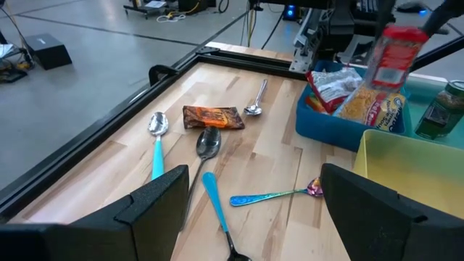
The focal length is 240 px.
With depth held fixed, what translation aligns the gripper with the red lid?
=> Correction is 0.208m to the right and 0.073m up.
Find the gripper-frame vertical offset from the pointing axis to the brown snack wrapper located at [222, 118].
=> Go 0.085m down.
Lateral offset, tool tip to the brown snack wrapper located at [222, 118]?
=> Something like 0.035m to the left.
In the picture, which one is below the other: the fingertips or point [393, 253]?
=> Point [393, 253] appears below the fingertips in the picture.
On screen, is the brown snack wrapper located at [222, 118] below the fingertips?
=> No.
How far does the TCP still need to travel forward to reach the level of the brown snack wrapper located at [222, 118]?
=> 0.377m more.
